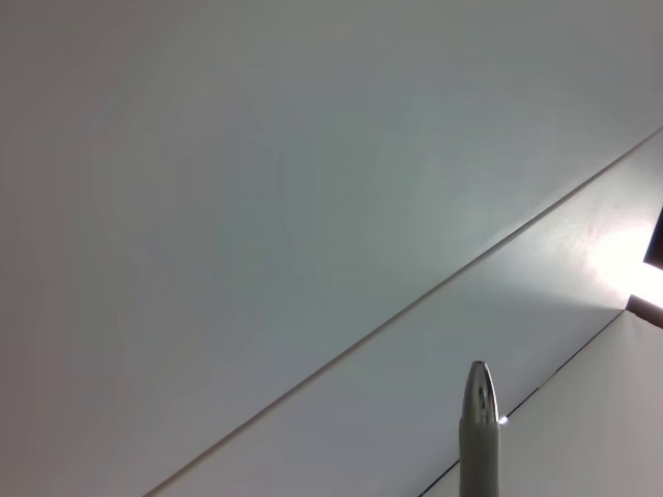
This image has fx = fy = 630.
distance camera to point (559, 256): 77 cm
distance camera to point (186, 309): 41 cm
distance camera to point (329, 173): 43 cm
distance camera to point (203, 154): 37 cm
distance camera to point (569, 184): 68 cm
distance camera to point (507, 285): 70 cm
